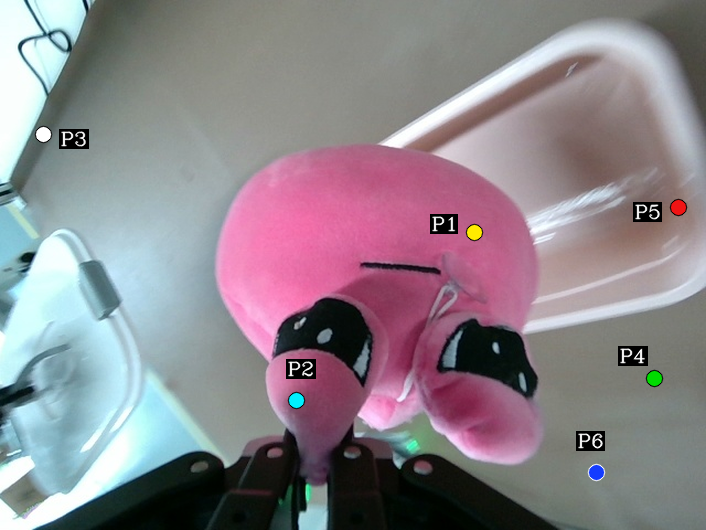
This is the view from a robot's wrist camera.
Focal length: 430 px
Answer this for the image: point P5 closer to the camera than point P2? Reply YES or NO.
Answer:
NO
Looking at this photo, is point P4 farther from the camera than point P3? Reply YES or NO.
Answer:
NO
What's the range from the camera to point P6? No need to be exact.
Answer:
About 678 millimeters
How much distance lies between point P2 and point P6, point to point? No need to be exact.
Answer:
About 740 millimeters
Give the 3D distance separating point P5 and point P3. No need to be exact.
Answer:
About 1181 millimeters
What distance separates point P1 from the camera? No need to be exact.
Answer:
About 180 millimeters
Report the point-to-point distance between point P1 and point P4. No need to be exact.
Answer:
About 530 millimeters
